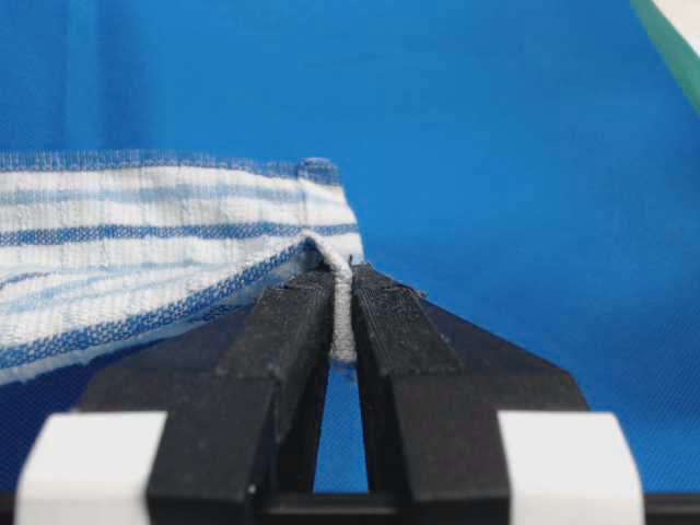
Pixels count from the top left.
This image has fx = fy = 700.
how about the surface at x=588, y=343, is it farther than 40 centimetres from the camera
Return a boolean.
false
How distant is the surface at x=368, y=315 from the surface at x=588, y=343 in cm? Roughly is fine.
12 centimetres
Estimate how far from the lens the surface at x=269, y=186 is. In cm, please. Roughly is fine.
21 centimetres
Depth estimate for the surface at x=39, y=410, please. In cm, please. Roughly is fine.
17 centimetres
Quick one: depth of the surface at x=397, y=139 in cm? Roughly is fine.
25 centimetres
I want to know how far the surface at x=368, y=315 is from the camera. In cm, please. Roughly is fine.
12 centimetres
